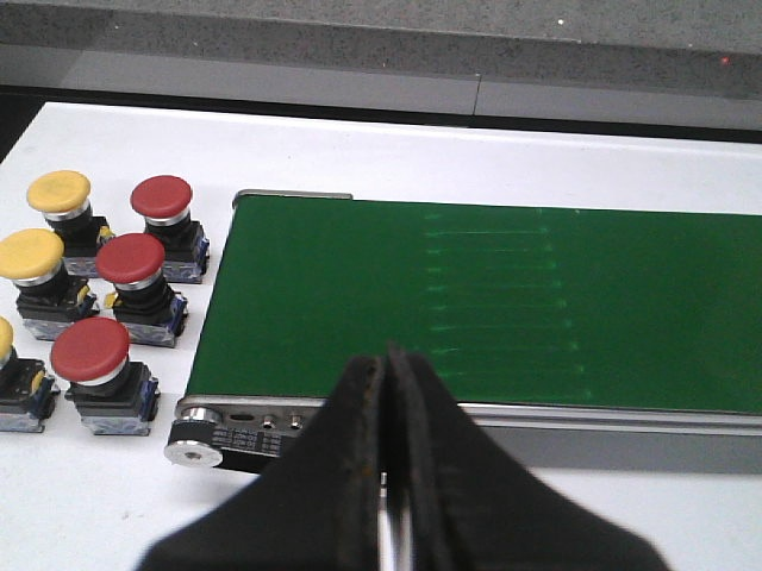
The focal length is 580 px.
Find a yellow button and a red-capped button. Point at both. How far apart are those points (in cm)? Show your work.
Yellow button: at (60, 190), depth ≈ 37.2 cm
Red-capped button: at (160, 196), depth ≈ 37.4 cm
Offset across the image ≈ 6.2 cm
Depth offset = 37.4 − 37.2 = 0.2 cm
Total distance = √(offset across the image² + depth offset²) = √(6.2² + 0.2²) = 6.2 cm
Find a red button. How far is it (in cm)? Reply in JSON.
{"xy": [131, 258], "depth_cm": 33.9}
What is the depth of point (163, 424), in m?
0.353
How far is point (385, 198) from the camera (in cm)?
49.4
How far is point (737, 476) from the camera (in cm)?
34.5
